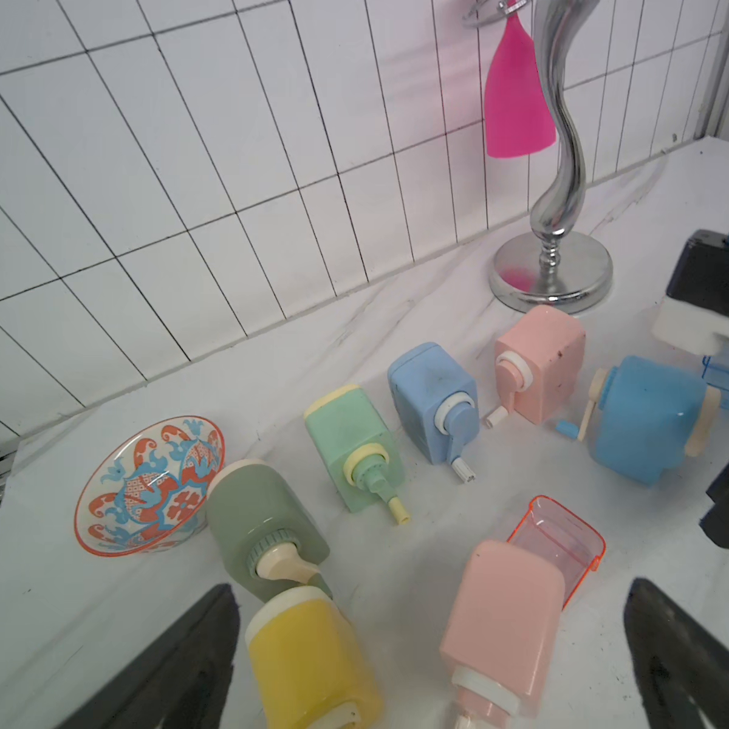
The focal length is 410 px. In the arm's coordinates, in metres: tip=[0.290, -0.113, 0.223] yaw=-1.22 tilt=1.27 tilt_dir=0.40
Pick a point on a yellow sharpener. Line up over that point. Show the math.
Yellow sharpener: at (310, 655)
Where the gripper would land: (459, 707)
Gap right in the image ≈ -0.073 m
Gap up in the image ≈ 0.019 m
Image right, in the arm's axes = (cos(yaw), sin(yaw)) = (cos(-1.22), sin(-1.22)) = (0.344, -0.939)
Image up, in the arm's axes = (-sin(yaw), cos(yaw)) = (0.939, 0.344)
Move = gap right × image right + gap up × image up = -0.073 × (0.344, -0.939) + 0.019 × (0.939, 0.344) = (-0.007, 0.075) m
Goal = tip + move = (0.290, -0.113) + (-0.007, 0.075) = (0.283, -0.038) m
Distance to move = √((-0.007)² + 0.075²) = 0.075 m
Lined up already (within 0.02 m)? 0.075 ≥ 0.02, so no
